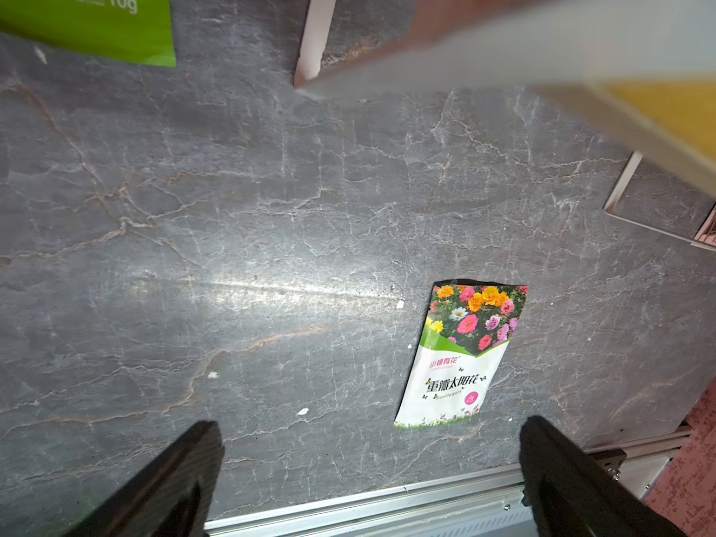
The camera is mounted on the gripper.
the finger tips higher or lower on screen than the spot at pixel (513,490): higher
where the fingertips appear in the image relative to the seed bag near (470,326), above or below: below
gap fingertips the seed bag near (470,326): 0.202m
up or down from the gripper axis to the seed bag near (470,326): down
